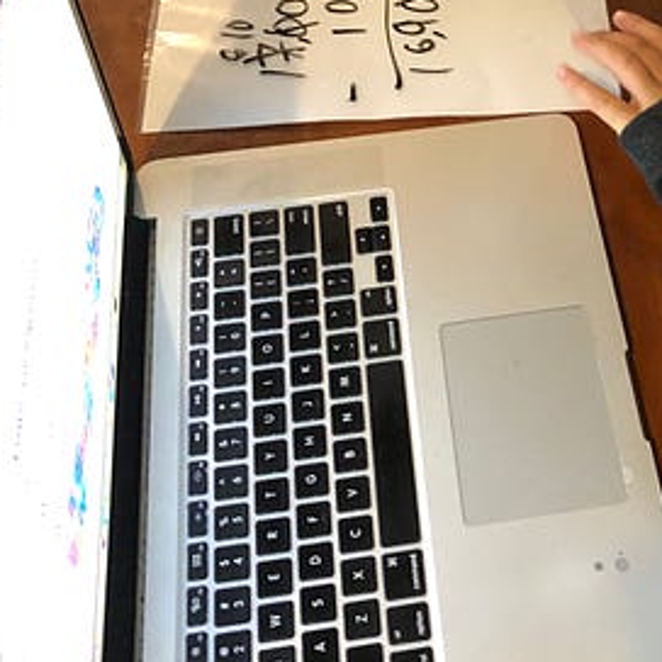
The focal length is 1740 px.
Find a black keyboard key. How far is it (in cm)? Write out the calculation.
Pixel: (393, 456)
Edge pixels: (385, 363), (400, 543)
Span in pixels = √((400 - 385)² + (543 - 363)²) = 181 px
Physical span ≈ 8.6 cm
Distance = focal length × physical span / span in pixels = 1740 × 8.6 / 181 = 82.7 cm
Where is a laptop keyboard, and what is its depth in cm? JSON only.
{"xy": [303, 495], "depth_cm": 82.1}
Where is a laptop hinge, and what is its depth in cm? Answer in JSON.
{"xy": [127, 517], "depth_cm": 79.7}
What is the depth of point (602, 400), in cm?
84.2
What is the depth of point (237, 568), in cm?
80.1
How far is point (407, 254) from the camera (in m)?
0.895
